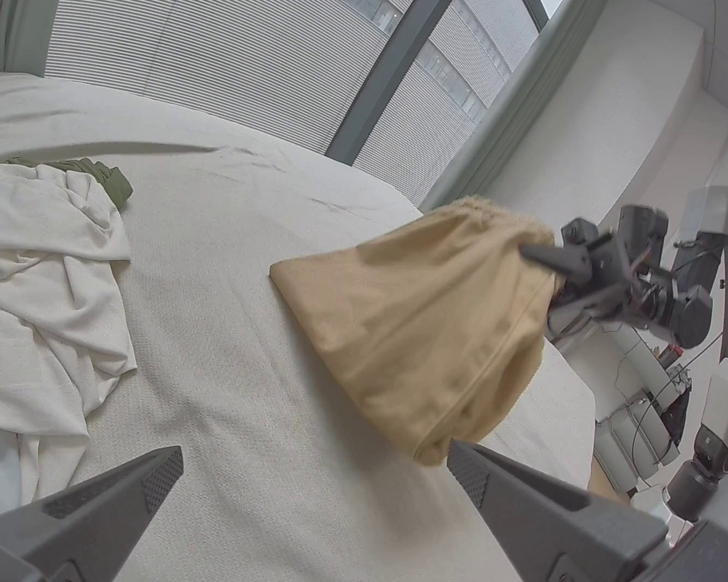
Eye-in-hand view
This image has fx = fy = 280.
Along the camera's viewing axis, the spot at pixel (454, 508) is 0.22 m out.
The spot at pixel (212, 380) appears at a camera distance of 0.18 m.
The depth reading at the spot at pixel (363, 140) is 1.34 m.
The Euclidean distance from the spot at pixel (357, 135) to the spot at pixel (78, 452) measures 1.50 m.
